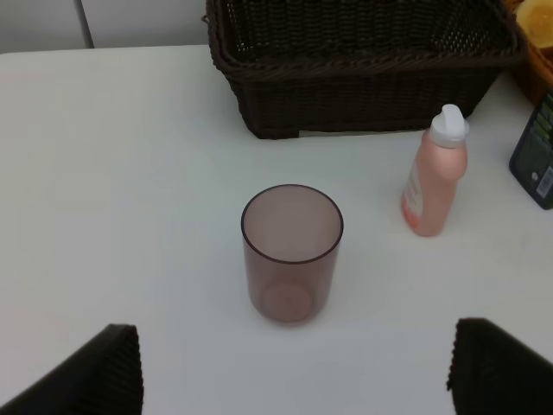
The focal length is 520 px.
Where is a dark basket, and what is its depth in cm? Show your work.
Location: (363, 86)
Edges: (218, 70), (503, 70)
Size in pixels = 503 - 218 = 285 px
Real size ~ 26.4 cm
Distance from the camera = focal length * real size / size in pixels = 520 * 26.4 / 285 = 48.2 cm
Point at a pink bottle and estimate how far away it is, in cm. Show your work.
Location: (434, 173)
Edges: (413, 162), (460, 178)
Size in pixels = sqrt((460 - 413)**2 + (178 - 162)**2) = 50 px
Real size ~ 4.2 cm
Distance from the camera = focal length * real size / size in pixels = 520 * 4.2 / 50 = 43.7 cm
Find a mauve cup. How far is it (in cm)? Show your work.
Location: (291, 251)
Edges: (292, 184), (292, 325)
Size in pixels = 325 - 184 = 141 px
Real size ~ 10.9 cm
Distance from the camera = focal length * real size / size in pixels = 520 * 10.9 / 141 = 40.2 cm
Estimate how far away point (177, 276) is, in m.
0.44
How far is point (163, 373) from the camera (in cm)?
38.5
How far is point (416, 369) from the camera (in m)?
0.39
